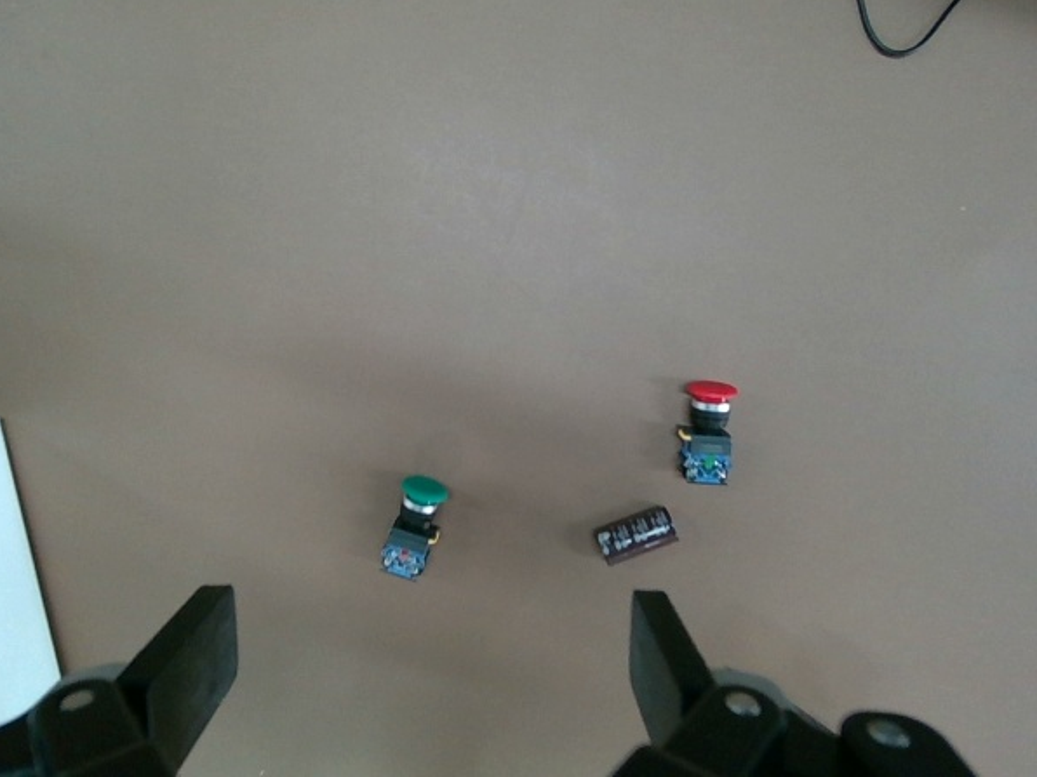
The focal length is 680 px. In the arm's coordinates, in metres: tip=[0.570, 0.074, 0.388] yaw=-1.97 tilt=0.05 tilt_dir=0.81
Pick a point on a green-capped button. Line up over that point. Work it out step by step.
Green-capped button: pixel (420, 489)
Where the gripper would land: (490, 388)
Error right in the picture ≈ -0.057 m
Error up in the picture ≈ -0.078 m
Picture right, in the arm's axes = (cos(yaw), sin(yaw)) = (cos(-1.97), sin(-1.97)) = (-0.389, -0.921)
Picture up, in the arm's axes = (-sin(yaw), cos(yaw)) = (0.921, -0.389)
Move = error right × picture right + error up × picture up = -0.057 × (-0.389, -0.921) + (-0.078) × (0.921, -0.389) = (-0.050, 0.083) m
Goal = tip + move = (0.570, 0.074) + (-0.050, 0.083) = (0.520, 0.157) m
Length of the move = √((-0.050)² + 0.083²) = 0.097 m
Already lined up (within 0.02 m)? 0.097 ≥ 0.02, so no
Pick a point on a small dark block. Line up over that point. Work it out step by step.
Small dark block: pixel (641, 532)
Where the gripper would land: (490, 388)
Error right in the picture ≈ 0.120 m
Error up in the picture ≈ -0.115 m
Picture right, in the arm's axes = (cos(yaw), sin(yaw)) = (cos(-1.97), sin(-1.97)) = (-0.389, -0.921)
Picture up, in the arm's axes = (-sin(yaw), cos(yaw)) = (0.921, -0.389)
Move = error right × picture right + error up × picture up = 0.120 × (-0.389, -0.921) + (-0.115) × (0.921, -0.389) = (-0.153, -0.066) m
Goal = tip + move = (0.570, 0.074) + (-0.153, -0.066) = (0.417, 0.008) m
Length of the move = √((-0.153)² + (-0.066)²) = 0.167 m
Already lined up (within 0.02 m)? 0.167 ≥ 0.02, so no
